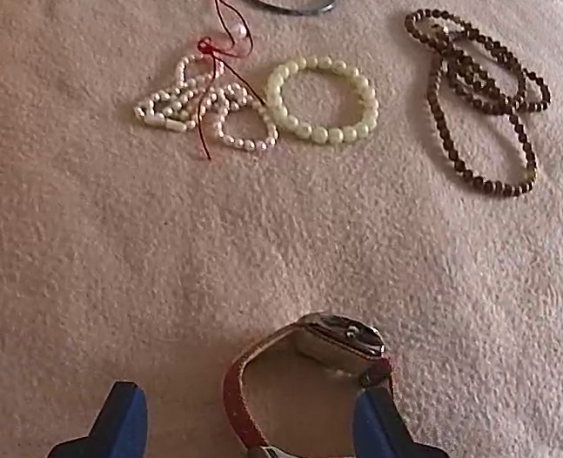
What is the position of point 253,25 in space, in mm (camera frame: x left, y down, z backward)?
(14, -113, -284)

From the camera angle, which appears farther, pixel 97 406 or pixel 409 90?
pixel 409 90

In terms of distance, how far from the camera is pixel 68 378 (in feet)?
0.534

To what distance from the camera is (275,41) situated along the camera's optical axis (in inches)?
11.03

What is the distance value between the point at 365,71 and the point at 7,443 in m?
0.247

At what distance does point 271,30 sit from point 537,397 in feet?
0.757

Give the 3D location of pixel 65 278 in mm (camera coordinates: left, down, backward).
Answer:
(76, 17, -180)

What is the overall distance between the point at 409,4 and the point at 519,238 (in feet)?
0.609

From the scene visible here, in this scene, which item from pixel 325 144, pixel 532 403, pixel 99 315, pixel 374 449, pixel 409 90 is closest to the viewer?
pixel 374 449

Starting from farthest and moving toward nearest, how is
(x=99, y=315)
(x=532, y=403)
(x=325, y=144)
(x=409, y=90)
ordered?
(x=409, y=90) → (x=325, y=144) → (x=532, y=403) → (x=99, y=315)

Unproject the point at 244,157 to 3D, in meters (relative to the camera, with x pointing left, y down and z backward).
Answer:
(0.016, -0.031, -0.230)

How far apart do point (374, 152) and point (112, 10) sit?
15.6cm

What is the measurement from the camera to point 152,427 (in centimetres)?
16.3

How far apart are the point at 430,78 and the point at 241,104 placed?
0.123 meters

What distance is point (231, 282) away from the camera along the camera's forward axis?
0.649 feet

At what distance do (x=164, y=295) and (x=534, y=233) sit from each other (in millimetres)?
192

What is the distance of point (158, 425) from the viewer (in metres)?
0.164

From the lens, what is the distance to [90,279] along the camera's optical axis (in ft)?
0.599

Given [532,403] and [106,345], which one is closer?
[106,345]

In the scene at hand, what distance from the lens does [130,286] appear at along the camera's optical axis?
0.186m

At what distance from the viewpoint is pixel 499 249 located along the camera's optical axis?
24.8cm

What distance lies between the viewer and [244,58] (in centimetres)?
26.5

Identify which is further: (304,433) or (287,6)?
(287,6)
